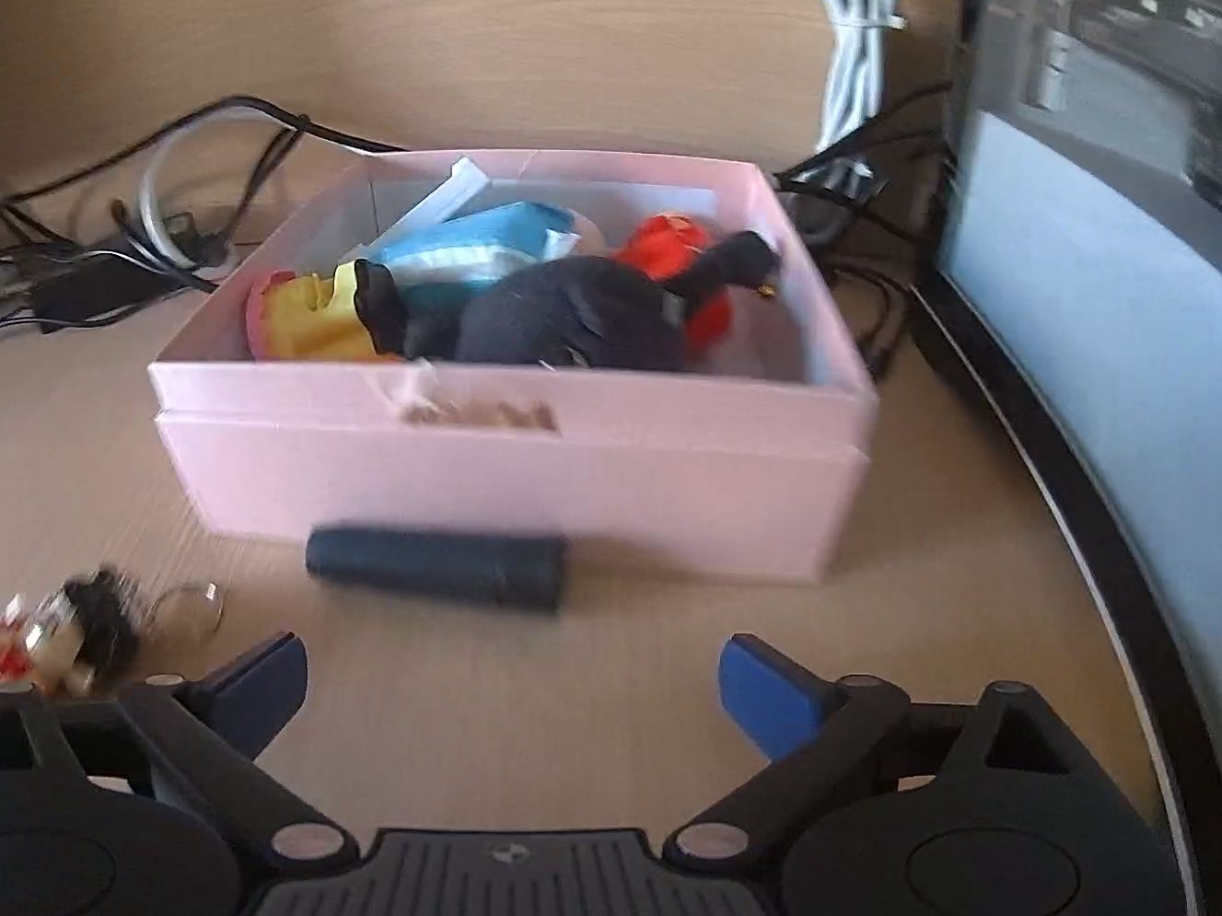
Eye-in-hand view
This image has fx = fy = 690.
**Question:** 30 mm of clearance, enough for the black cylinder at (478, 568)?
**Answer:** yep

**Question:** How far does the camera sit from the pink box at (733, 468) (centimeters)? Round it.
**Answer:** The pink box at (733, 468) lies at roughly 16 cm from the camera.

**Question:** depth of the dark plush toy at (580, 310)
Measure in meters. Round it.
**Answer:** The z-distance from the camera to the dark plush toy at (580, 310) is 0.17 m.

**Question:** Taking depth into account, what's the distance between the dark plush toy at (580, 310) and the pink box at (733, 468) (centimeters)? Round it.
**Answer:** Straight-line distance, the dark plush toy at (580, 310) to the pink box at (733, 468): 5 cm.

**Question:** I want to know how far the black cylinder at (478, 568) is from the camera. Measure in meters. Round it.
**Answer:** From the viewpoint of this photo, the black cylinder at (478, 568) is 0.18 m away.

